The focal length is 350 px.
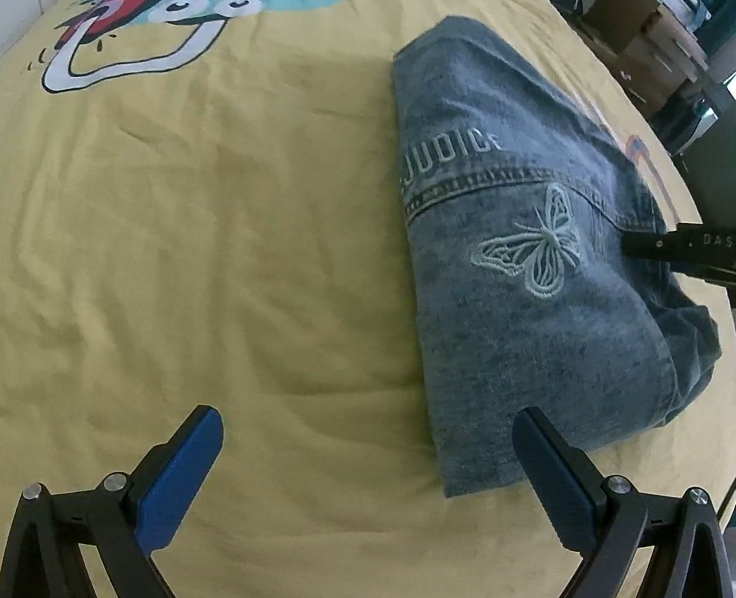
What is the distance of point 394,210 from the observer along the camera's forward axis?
0.224m

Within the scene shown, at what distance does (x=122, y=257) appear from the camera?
0.562 ft

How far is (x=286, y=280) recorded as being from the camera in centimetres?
19.2

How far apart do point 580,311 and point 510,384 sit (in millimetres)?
53

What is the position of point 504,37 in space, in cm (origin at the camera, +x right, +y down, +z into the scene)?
(22.2, -42.7, 40.7)

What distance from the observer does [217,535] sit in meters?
0.140

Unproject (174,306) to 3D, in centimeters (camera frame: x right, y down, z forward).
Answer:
(-10.9, 0.4, 17.2)

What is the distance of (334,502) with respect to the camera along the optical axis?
156mm

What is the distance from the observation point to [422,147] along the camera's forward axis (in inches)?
7.68

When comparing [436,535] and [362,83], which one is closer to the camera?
[436,535]

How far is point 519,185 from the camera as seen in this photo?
17.2 centimetres

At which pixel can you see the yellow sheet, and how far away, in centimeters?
(167,279), 17.5 centimeters

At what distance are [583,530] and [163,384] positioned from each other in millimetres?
191

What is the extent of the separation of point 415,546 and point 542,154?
24.6 centimetres

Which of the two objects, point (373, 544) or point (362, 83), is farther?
point (362, 83)

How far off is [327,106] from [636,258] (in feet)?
0.878

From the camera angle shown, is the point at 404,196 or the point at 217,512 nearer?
the point at 217,512

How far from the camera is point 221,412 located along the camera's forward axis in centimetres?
16.1
